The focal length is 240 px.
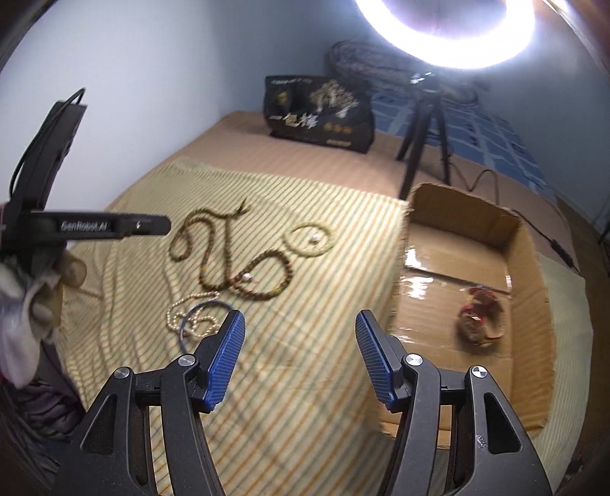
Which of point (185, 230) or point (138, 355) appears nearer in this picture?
point (138, 355)

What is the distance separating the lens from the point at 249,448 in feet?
0.472

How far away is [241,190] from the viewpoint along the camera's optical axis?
1.176ft

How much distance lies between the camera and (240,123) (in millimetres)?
567

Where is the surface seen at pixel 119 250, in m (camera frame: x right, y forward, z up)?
(-0.296, 0.302, 0.006)

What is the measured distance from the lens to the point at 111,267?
27.8 centimetres

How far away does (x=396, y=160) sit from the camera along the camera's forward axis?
0.401m

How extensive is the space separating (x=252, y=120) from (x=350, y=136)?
1.056 feet

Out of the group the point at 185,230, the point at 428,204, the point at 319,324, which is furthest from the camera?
the point at 185,230

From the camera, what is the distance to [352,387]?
0.568ft

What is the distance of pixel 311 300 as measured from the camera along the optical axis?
230 millimetres

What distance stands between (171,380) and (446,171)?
0.445 m

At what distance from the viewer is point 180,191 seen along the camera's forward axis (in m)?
0.376

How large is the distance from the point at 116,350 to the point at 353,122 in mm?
511

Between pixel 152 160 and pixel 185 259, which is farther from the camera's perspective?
pixel 152 160

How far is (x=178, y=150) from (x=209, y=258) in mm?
412

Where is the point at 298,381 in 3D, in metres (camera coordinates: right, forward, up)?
(-0.002, 0.182, -0.110)

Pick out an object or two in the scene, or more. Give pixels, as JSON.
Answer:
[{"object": "cardboard box", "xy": [530, 267]}]
